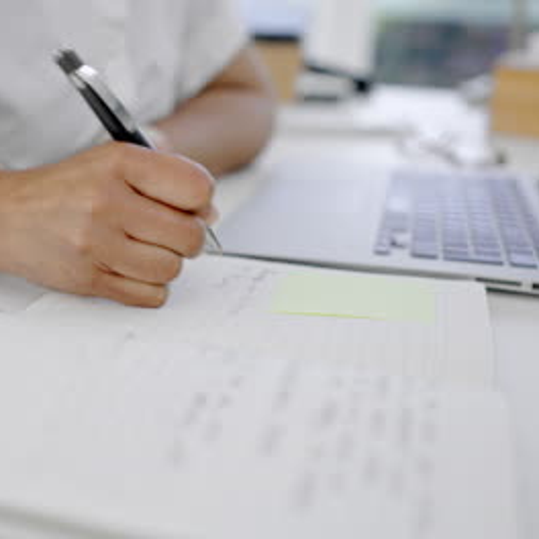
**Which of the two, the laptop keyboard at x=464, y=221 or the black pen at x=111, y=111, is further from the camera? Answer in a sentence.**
Between the laptop keyboard at x=464, y=221 and the black pen at x=111, y=111, the object deeper in the scene is the laptop keyboard.

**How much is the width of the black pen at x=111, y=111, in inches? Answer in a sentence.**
Width-wise, the black pen at x=111, y=111 comes in at 0.5 inches.

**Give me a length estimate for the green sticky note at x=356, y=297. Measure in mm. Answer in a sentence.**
At its longest, the green sticky note at x=356, y=297 measures roughly 75 millimetres.

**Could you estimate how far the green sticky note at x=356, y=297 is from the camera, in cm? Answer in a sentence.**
Looking through the camera, the green sticky note at x=356, y=297 is about 47.8 centimetres away.

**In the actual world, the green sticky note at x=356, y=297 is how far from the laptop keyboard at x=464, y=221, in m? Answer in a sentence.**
The segment joining the green sticky note at x=356, y=297 and the laptop keyboard at x=464, y=221 has a length of 0.157 metres.

